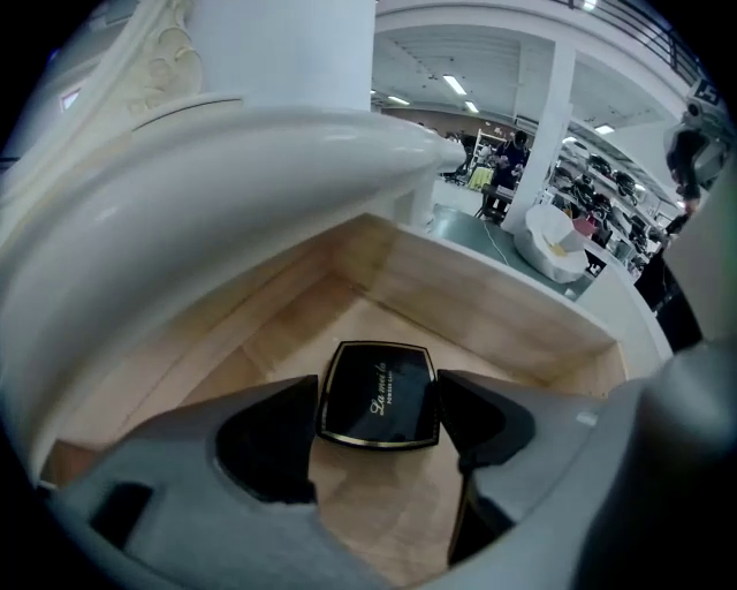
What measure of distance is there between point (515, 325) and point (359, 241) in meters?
0.142

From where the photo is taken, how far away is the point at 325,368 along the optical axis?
129 mm

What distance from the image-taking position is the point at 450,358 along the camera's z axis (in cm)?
13.5

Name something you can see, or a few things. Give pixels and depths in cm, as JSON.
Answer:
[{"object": "open drawer", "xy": [506, 311], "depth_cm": 10.4}, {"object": "black compact", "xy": [380, 392], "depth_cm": 9.5}]

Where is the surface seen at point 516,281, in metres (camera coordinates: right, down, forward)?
(0.091, -0.008, 0.091)

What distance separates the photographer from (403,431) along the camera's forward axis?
8.1 centimetres

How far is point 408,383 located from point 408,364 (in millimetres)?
12

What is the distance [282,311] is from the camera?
161mm

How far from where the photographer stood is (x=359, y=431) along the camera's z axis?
8.1 centimetres

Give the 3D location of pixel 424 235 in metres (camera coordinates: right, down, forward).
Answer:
(0.038, -0.042, 0.117)

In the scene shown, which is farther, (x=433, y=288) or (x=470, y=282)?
(x=433, y=288)

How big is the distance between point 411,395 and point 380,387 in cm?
1.9

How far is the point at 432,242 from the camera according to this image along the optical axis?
113 millimetres

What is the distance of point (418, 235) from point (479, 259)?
4.4 centimetres

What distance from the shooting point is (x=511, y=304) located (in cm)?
9.9

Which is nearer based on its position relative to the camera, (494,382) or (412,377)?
(494,382)

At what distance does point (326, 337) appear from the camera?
0.148 meters

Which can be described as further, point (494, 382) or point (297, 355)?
point (297, 355)
